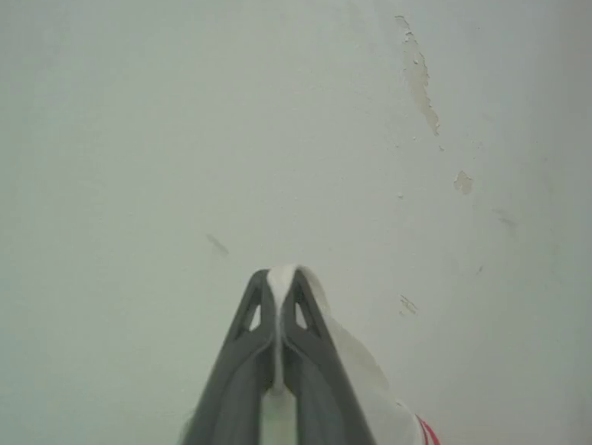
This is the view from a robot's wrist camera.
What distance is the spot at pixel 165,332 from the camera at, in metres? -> 0.166
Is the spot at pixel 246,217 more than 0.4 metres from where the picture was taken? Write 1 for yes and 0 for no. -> 0
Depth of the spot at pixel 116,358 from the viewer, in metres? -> 0.157
